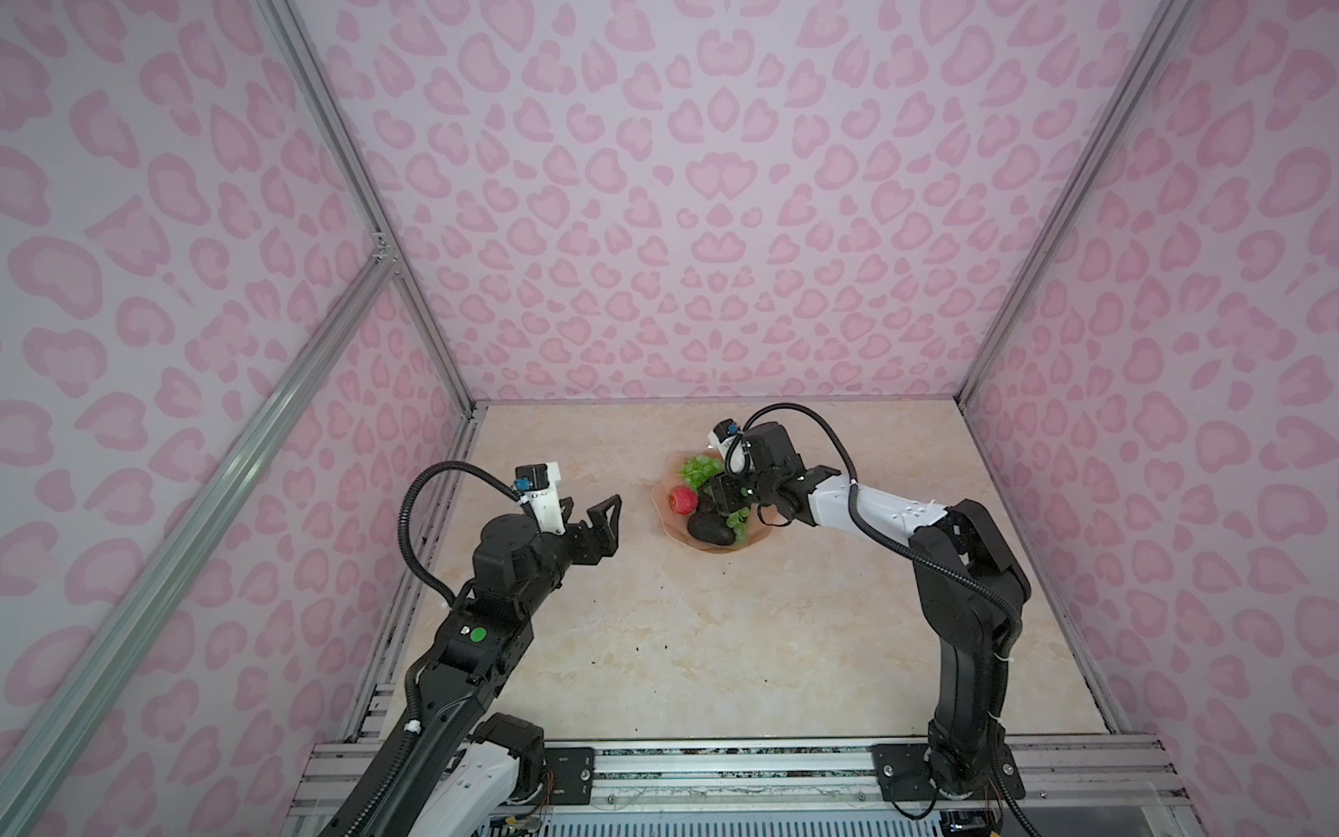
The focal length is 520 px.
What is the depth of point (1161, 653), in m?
0.771
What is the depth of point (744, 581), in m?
0.941
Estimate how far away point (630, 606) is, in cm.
91.9
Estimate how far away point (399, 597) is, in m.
0.982
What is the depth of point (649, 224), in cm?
94.8
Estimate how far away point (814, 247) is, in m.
0.988
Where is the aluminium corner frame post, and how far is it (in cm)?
(295, 42), 71.3 cm
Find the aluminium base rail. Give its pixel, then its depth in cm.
(566, 788), 73.6 cm
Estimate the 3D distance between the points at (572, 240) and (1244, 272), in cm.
97.9
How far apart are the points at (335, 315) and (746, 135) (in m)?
0.709
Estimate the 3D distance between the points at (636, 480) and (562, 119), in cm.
65.2
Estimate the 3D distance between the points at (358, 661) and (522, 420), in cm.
56.3
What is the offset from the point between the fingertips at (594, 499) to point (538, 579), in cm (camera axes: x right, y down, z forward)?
-3.1, 7.0, -17.4
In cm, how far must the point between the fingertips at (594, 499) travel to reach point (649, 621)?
27.9
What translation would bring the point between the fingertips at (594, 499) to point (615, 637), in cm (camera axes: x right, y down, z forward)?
1.1, 24.7, 13.5
